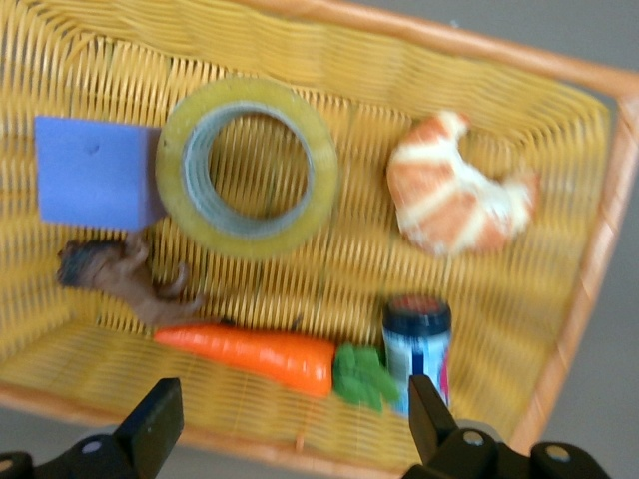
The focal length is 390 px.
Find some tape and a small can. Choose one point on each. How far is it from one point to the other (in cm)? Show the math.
Tape: at (192, 200), depth ≈ 24.2 cm
Small can: at (415, 331), depth ≈ 26.1 cm
Difference in the image plane ≈ 16.9 cm
Depth difference = 26.1 − 24.2 = 1.9 cm
Straight-line distance = √(difference in the image plane² + depth difference²) = √(16.9² + 1.9²) = 17.0 cm
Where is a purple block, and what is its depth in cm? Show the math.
Location: (96, 165)
Opposite edges: (95, 227), (104, 121)
Size in the image = √((104 − 95)² + (227 − 121)²) = 106 px
Real size ≈ 6.3 cm
Depth = focal length × real size ÷ size in the image = 390 × 6.3 ÷ 106 = 23.2 cm
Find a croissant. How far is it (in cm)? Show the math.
Location: (453, 210)
Opposite edges: (397, 145), (510, 238)
Size in the image = √((510 − 397)² + (238 − 145)²) = 146 px
Real size ≈ 9.3 cm
Depth = focal length × real size ÷ size in the image = 390 × 9.3 ÷ 146 = 24.8 cm
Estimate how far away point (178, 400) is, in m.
0.15
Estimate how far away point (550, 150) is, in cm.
24.7
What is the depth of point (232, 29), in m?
0.22
